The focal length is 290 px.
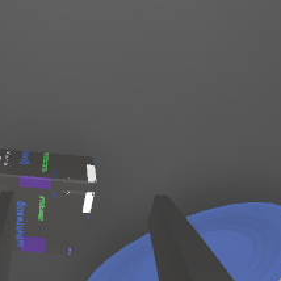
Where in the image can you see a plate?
[231,236]

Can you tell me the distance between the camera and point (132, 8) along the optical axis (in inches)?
5.52

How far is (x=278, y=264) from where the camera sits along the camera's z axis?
0.277 m

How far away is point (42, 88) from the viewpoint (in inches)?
5.94

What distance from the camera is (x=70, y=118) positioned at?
0.537ft

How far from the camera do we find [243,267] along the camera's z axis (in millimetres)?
286

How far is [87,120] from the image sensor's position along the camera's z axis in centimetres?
16.7

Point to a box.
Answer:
(47, 198)

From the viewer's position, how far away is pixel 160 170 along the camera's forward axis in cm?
19.7
